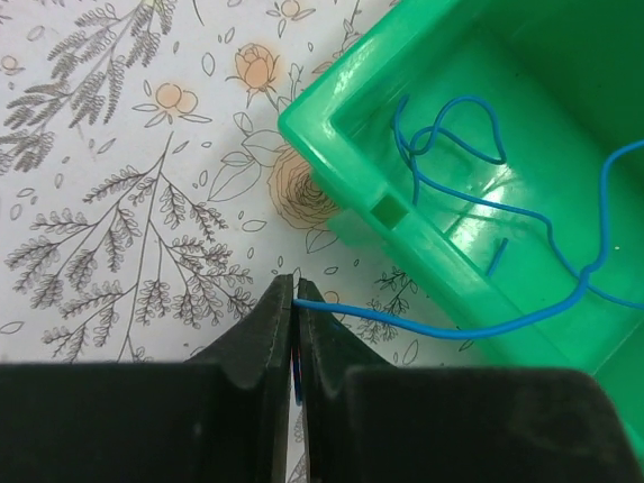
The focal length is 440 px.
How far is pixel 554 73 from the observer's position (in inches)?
7.15

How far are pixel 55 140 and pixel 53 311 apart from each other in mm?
70

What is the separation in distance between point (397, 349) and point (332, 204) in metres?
0.066

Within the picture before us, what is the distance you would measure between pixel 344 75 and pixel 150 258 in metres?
0.115

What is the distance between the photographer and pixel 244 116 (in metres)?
0.183

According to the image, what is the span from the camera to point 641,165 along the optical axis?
187 millimetres

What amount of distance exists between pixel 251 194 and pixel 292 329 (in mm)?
93

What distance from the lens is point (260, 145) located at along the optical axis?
183 millimetres

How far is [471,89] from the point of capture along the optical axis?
190 mm

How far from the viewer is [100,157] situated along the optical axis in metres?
0.177

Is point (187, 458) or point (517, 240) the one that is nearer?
point (187, 458)

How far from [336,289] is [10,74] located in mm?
162

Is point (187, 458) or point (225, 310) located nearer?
point (187, 458)

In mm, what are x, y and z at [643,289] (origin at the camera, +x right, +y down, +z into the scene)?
(138, 20, 194)

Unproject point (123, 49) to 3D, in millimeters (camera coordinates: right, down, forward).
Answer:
(-83, -80, 179)

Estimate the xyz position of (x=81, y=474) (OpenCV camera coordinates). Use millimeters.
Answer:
(-16, 15, 28)

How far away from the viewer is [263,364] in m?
0.076

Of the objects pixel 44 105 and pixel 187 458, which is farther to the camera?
pixel 44 105

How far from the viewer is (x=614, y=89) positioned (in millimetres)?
167

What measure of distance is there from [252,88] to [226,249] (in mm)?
69

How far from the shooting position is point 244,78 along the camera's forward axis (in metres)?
0.183
